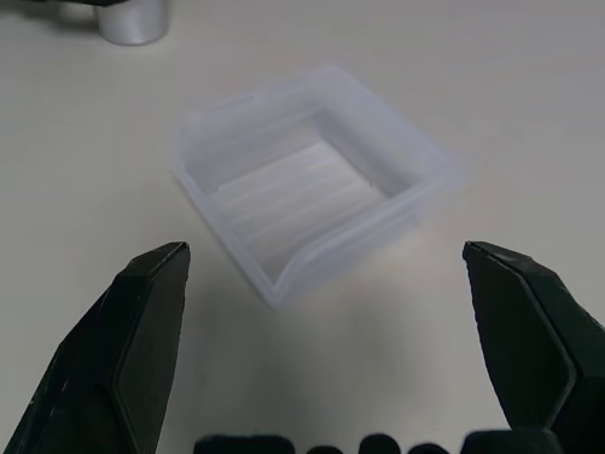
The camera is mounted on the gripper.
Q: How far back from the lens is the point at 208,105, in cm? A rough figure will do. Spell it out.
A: thirty-five centimetres
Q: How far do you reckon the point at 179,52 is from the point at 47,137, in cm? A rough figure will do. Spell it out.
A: thirteen centimetres
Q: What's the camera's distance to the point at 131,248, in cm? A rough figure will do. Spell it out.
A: twenty-six centimetres
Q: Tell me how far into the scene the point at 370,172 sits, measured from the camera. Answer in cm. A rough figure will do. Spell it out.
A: thirty centimetres
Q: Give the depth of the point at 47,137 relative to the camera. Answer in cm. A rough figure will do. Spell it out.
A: thirty-two centimetres
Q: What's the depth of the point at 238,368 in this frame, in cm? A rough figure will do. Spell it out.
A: twenty-two centimetres
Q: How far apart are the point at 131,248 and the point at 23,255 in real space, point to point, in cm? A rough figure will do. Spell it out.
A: six centimetres
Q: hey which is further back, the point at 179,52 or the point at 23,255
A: the point at 179,52
